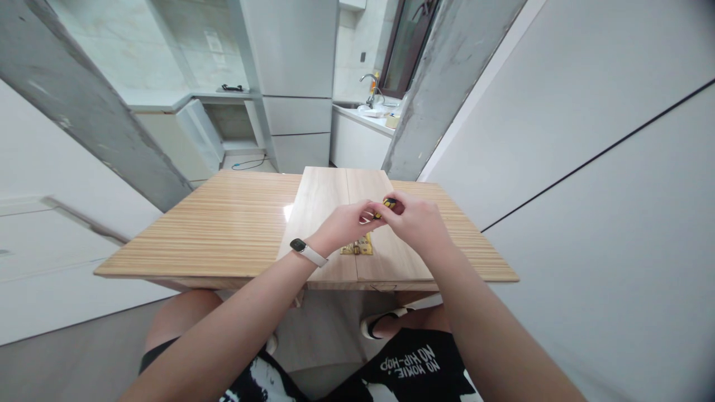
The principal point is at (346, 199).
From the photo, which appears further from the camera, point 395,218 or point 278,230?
point 278,230

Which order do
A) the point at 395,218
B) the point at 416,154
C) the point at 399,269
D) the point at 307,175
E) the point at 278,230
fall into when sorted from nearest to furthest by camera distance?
the point at 395,218, the point at 399,269, the point at 278,230, the point at 307,175, the point at 416,154

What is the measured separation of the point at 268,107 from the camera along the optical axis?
4.054 ft

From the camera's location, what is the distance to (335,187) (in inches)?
23.66

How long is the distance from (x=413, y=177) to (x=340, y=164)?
4.117ft

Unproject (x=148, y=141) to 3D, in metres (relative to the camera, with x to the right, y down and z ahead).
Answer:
(-0.590, -0.228, 0.519)

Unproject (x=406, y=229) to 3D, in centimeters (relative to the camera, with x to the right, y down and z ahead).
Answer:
(8.7, 6.0, 25.3)

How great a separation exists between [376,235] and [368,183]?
0.281 metres

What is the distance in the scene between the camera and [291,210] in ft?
1.618

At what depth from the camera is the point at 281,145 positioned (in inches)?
60.66

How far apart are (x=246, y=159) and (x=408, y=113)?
198.2cm

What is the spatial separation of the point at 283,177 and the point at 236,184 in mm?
151

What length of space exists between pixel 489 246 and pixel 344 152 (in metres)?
1.639

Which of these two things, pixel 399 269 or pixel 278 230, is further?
pixel 278 230

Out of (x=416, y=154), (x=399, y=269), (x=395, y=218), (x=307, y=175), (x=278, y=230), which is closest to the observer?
(x=395, y=218)

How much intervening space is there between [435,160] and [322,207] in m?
0.554

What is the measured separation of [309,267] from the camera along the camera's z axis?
26.6cm

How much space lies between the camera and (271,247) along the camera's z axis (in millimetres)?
409

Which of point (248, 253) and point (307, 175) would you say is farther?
point (307, 175)

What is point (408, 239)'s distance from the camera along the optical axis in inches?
9.91

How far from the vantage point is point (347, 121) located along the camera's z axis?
1536mm

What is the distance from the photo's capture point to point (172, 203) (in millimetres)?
518

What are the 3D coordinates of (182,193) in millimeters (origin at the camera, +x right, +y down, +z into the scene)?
(-565, -25, 604)
